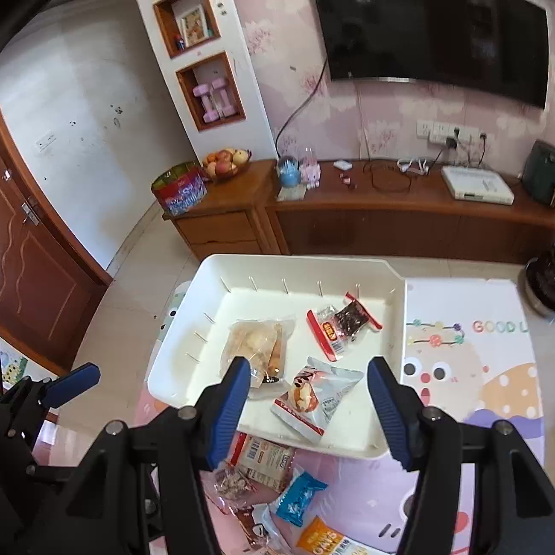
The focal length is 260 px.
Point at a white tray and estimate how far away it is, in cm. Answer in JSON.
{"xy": [179, 342], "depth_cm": 35.3}
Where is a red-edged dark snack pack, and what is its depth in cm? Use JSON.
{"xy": [341, 322], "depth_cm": 37.4}
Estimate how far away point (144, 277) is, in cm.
160.0
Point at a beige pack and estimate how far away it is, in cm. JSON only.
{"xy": [264, 459], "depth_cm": 28.2}
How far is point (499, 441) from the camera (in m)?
0.054
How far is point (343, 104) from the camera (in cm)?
99.8
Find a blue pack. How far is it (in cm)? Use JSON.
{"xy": [301, 497], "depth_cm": 23.9}
